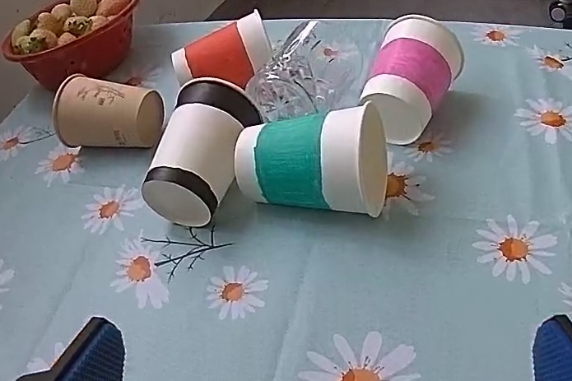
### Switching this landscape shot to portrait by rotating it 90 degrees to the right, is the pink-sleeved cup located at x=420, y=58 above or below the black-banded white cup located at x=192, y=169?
below

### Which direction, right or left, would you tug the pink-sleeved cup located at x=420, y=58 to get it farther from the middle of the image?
right

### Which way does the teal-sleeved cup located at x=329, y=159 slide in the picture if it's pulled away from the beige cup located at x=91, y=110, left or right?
right

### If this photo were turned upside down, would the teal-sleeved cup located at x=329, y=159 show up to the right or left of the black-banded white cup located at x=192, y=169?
left

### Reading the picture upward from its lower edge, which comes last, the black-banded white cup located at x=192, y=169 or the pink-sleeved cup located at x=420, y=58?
the pink-sleeved cup

